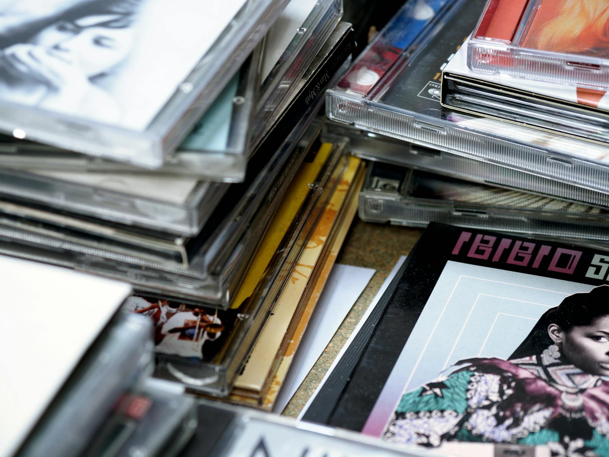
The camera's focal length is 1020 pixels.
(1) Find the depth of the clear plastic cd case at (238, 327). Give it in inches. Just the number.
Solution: 16.2
